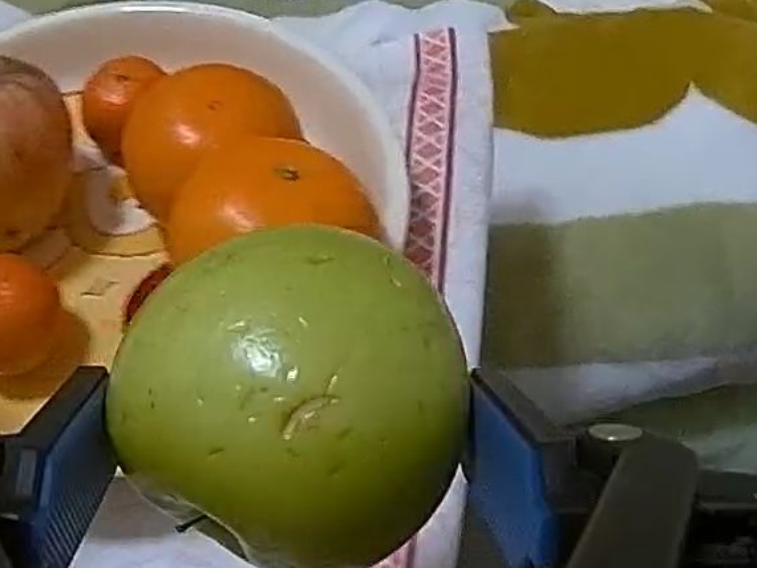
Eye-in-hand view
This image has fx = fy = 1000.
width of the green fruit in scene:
46 mm
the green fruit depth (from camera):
115 mm
